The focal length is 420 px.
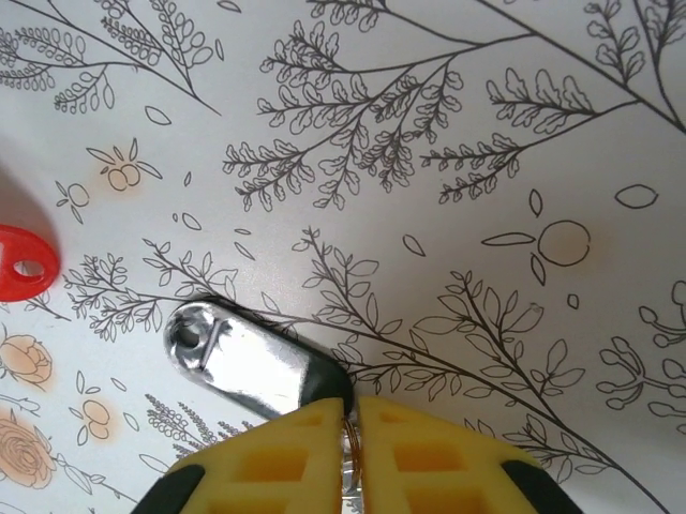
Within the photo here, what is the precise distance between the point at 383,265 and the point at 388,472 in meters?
0.040

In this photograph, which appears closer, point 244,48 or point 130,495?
point 244,48

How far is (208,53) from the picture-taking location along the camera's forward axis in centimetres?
8.3

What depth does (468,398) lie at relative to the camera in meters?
0.092

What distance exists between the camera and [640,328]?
3.10 inches

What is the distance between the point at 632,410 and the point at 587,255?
0.113ft

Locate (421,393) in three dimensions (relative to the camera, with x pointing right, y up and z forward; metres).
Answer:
(0.017, -0.031, 0.094)

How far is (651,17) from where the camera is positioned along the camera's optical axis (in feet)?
0.214

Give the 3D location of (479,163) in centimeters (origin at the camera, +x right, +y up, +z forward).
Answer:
(2.5, 1.7, 7.7)

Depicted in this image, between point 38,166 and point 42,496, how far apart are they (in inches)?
4.44

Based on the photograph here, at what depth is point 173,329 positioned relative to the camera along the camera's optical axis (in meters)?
0.105

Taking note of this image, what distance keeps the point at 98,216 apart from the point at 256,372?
54 millimetres

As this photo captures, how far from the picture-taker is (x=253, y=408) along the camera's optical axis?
0.106 meters

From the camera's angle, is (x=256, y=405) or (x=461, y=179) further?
(x=256, y=405)

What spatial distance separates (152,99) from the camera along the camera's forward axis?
89 millimetres

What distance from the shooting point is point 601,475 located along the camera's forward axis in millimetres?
89

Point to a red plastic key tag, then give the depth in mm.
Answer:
(21, 261), 108 mm

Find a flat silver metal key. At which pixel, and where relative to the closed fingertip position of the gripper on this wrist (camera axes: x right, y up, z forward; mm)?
[241, 362], offset (-27, 10, 9)

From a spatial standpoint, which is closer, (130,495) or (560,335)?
(560,335)
